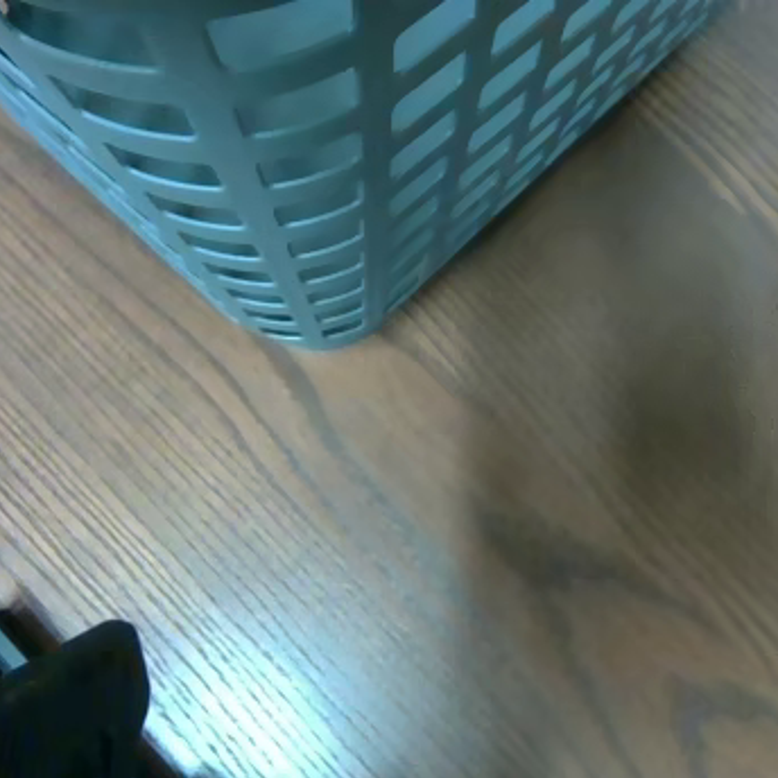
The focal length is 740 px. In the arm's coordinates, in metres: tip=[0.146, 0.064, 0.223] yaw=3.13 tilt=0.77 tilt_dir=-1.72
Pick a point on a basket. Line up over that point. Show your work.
Basket: at (301, 136)
Spot straight below the gripper: (419, 648)
Offset right in the image ≈ -0.039 m
Offset up in the image ≈ 0.114 m
Image right, in the arm's axes = (cos(yaw), sin(yaw)) = (cos(3.13), sin(3.13)) = (-1.000, 0.012)
Image up, in the arm's axes = (-sin(yaw), cos(yaw)) = (-0.012, -1.000)
Move = offset right · image right + offset up · image up = -0.039 · (-1.000, 0.012) + 0.114 · (-0.012, -1.000) = (0.038, -0.114) m
New position = tip + move = (0.146, 0.064) + (0.038, -0.114) = (0.184, -0.050) m
Length of the move = √(0.038² + (-0.114)²) = 0.120 m
Lined up before moving (within 0.02 m)? 0.120 ≥ 0.02, so no
